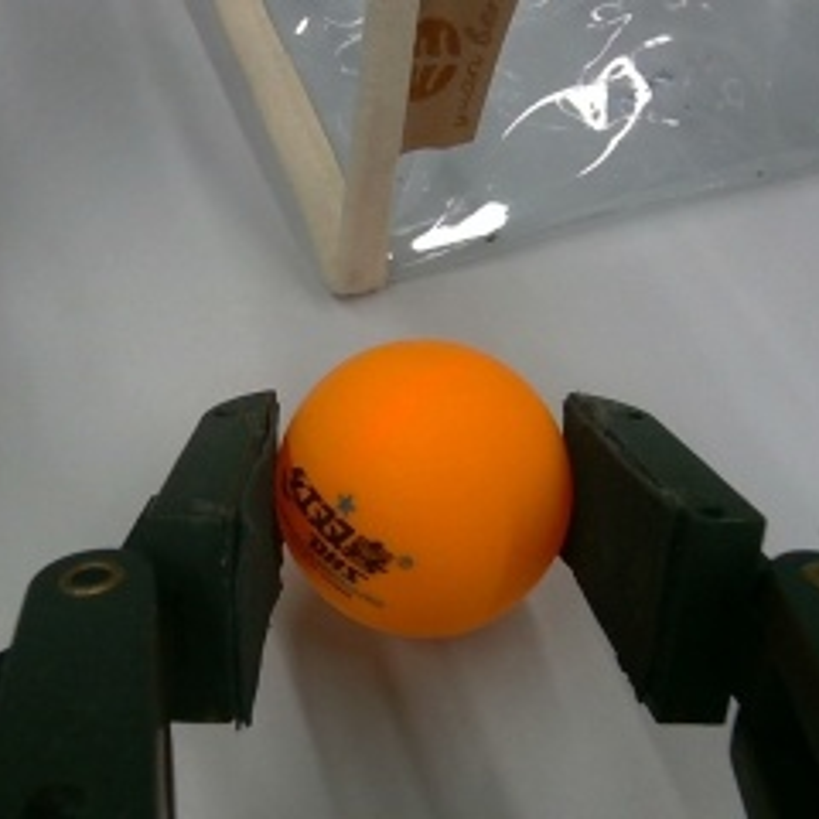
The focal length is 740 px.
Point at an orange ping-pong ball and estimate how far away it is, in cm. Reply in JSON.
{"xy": [424, 489], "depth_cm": 7.4}
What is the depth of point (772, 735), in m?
0.064
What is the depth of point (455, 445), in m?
0.075
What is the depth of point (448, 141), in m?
0.131
